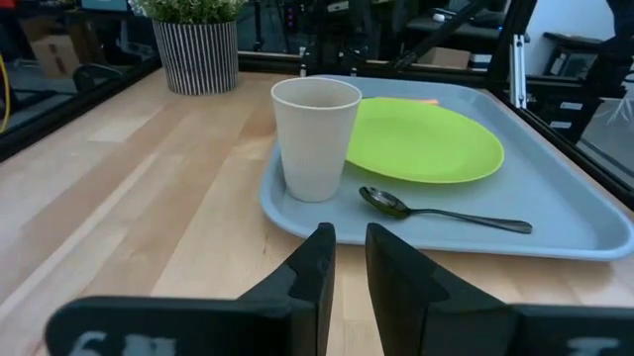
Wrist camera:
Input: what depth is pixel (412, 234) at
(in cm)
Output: 29.5 cm.
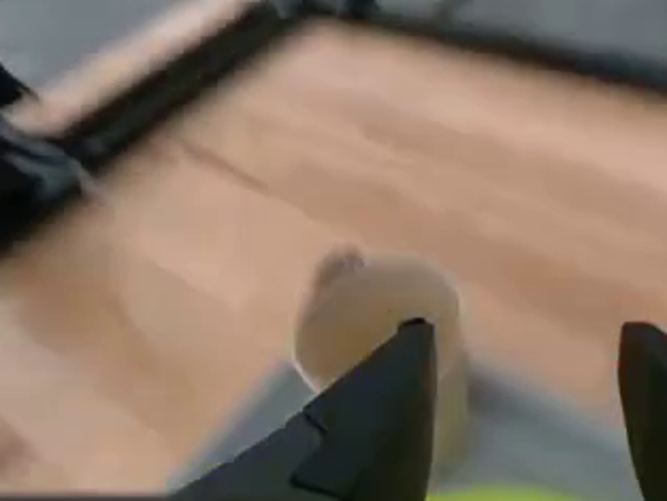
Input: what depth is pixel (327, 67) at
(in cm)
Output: 71.7 cm.
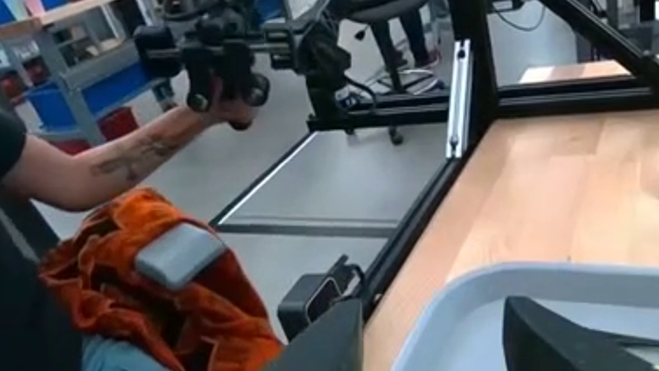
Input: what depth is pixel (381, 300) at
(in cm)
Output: 47.3 cm.
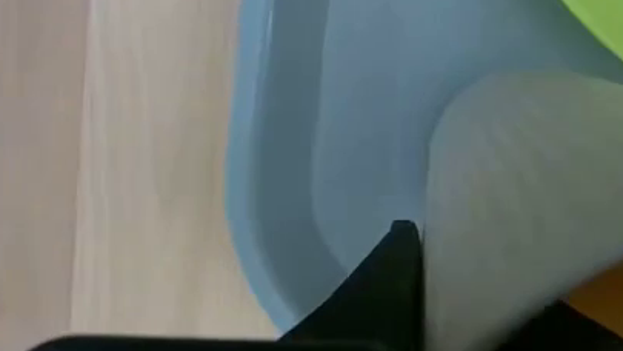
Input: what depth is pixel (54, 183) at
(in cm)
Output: 18.0 cm.
